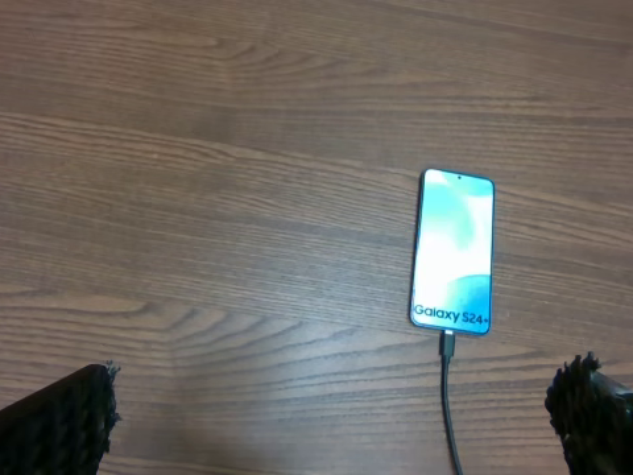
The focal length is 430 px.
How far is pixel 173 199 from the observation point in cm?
40.2

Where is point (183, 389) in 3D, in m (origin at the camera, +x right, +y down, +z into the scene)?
(-0.110, 0.127, 0.357)

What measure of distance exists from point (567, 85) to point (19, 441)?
0.584 m

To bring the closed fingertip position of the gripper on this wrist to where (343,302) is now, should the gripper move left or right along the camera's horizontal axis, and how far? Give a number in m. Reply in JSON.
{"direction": "right", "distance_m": 0.025}

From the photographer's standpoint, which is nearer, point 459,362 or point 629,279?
point 459,362

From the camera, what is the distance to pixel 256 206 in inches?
16.08

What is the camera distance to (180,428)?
1.143 ft

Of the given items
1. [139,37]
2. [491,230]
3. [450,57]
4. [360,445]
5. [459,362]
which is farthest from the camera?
[450,57]

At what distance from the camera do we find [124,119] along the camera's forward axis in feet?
1.378

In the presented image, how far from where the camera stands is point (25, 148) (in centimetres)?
40.1

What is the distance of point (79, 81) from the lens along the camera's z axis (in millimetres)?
427

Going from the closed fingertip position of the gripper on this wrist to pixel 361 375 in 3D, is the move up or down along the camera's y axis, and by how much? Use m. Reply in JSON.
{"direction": "down", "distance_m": 0.087}

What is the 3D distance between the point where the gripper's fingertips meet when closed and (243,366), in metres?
0.289

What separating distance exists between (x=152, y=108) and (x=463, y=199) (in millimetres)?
323

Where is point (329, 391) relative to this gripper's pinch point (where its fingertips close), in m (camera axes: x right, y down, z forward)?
(0.011, 0.099, 0.274)

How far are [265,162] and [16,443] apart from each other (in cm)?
37.1

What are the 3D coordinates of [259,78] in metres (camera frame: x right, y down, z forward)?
(-0.060, -0.167, 0.450)

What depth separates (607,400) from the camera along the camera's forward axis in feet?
0.255

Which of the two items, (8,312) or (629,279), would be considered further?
(629,279)

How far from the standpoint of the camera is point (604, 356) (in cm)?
40.4

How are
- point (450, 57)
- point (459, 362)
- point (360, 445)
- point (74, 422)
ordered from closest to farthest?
point (74, 422) < point (360, 445) < point (459, 362) < point (450, 57)

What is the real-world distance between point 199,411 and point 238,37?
1.231 feet

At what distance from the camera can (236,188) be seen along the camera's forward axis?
0.412 m

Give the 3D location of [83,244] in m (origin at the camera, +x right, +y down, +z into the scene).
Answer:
(-0.207, 0.006, 0.382)

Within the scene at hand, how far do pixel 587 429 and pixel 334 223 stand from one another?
13.29 inches

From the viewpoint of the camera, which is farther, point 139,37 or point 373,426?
point 139,37

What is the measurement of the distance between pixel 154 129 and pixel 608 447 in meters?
0.429
